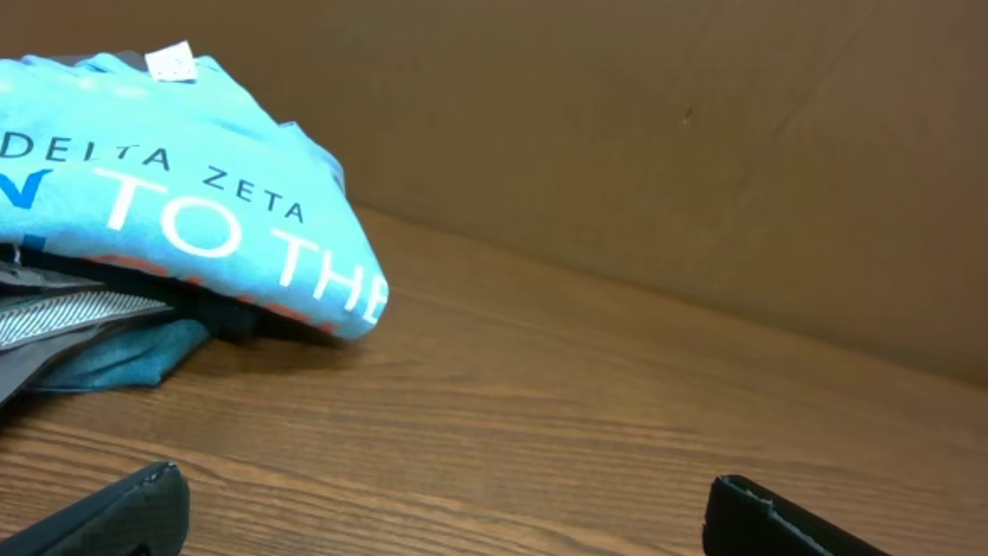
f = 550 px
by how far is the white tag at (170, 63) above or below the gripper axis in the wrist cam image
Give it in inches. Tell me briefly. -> Moving 2.2 inches up aligns it.
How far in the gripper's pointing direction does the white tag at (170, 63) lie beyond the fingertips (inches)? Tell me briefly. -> Estimated 11.7 inches.
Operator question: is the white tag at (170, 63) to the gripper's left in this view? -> Yes
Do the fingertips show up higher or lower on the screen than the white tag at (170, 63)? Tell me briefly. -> The fingertips are lower in the frame.
